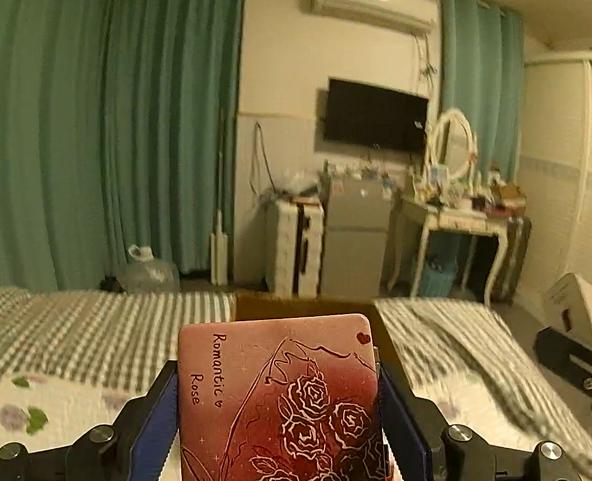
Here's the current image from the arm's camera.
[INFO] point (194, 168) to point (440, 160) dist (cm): 173
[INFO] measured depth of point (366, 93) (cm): 207
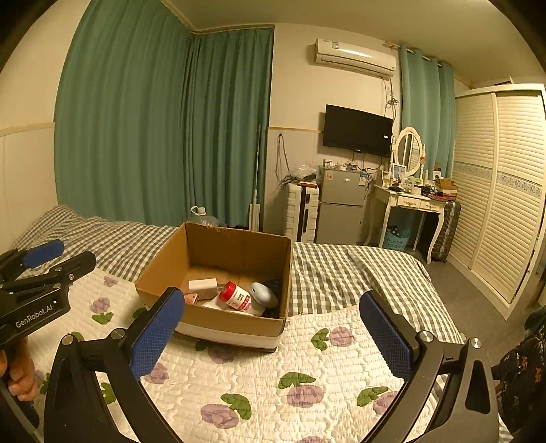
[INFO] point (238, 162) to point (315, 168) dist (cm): 81
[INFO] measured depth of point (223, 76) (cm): 181
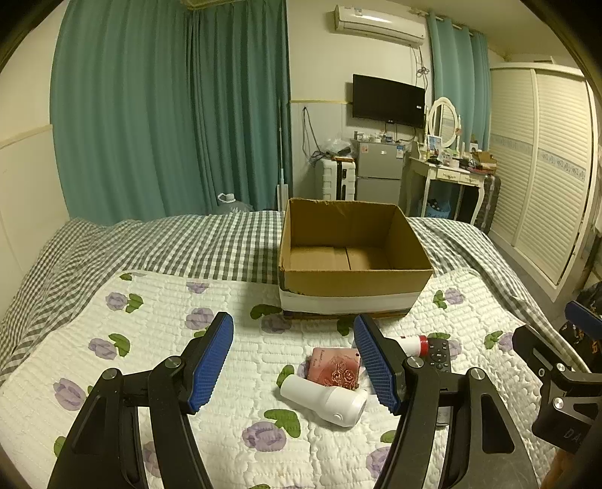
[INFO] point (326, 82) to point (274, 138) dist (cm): 75
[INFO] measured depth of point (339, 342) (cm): 32
